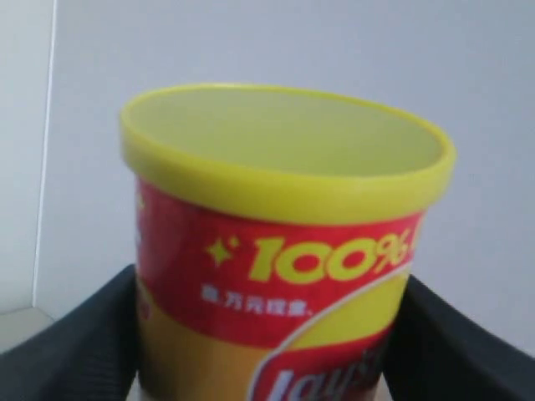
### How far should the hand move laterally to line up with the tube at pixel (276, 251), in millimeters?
right: 2

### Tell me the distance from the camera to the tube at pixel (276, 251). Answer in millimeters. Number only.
70

